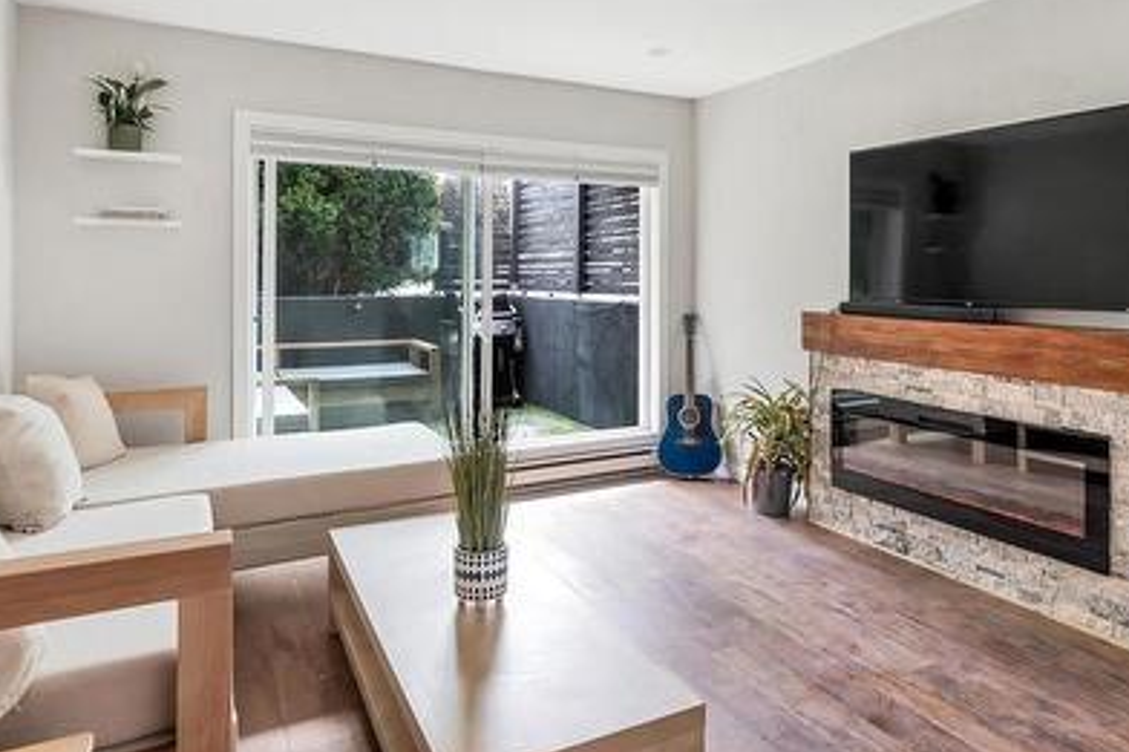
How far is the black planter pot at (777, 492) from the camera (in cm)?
395.5
